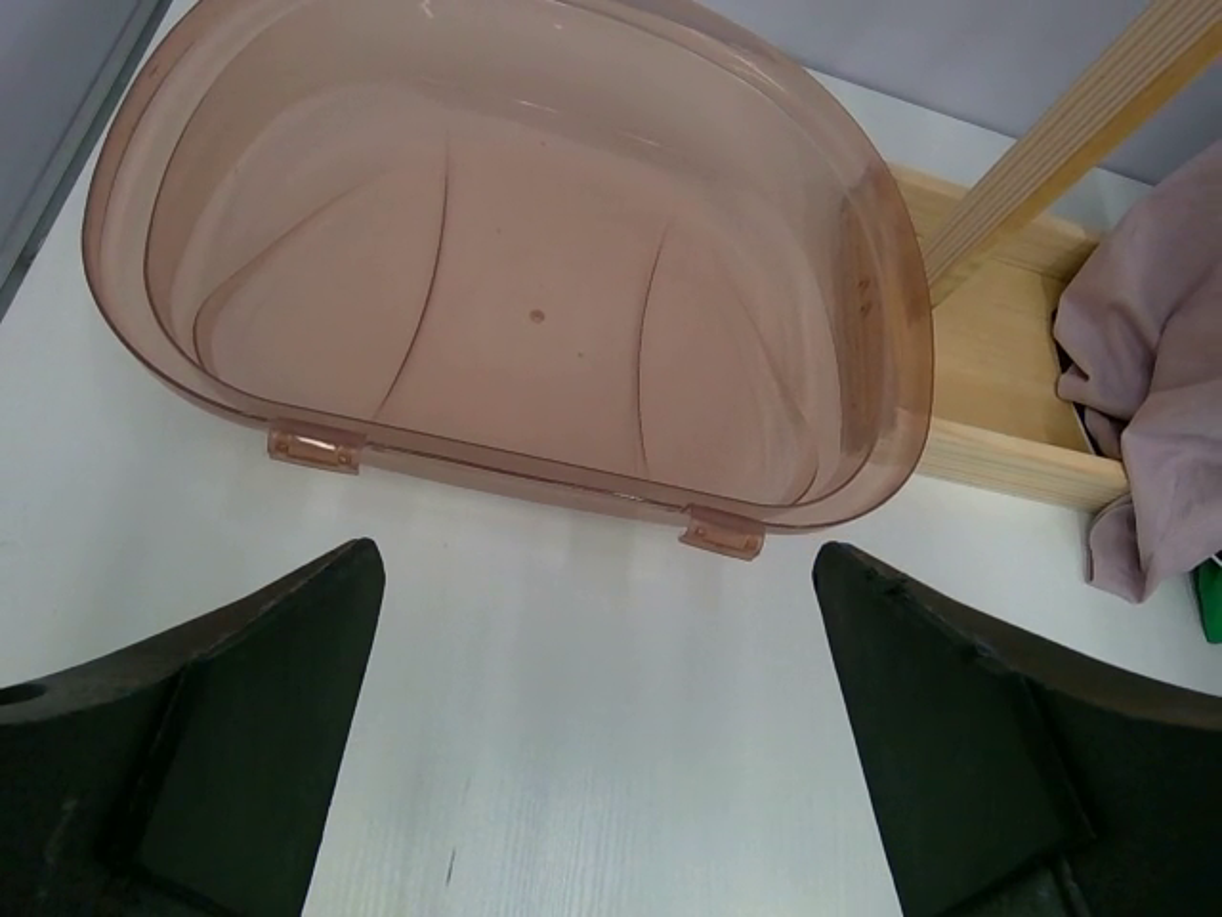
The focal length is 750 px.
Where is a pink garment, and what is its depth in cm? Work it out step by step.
Location: (1138, 316)
Edges: (1137, 203), (1137, 600)
Size in the image = 600 - 203 = 397 px
Physical size ~ 30.2 cm
Distance = focal length * physical size / size in the image = 750 * 30.2 / 397 = 57.1 cm
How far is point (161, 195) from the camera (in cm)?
34.6
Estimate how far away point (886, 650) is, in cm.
11.5
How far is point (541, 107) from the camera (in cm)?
52.5
